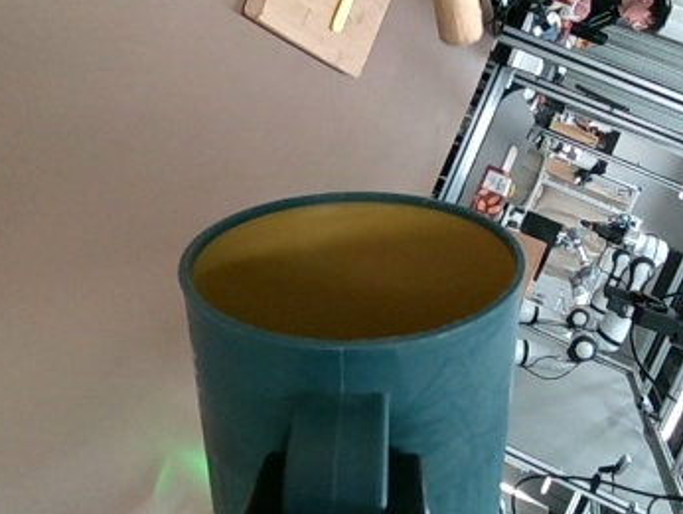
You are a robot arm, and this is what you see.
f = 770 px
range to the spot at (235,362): 15.2cm
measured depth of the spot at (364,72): 102.3cm
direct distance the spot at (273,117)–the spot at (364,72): 26.1cm
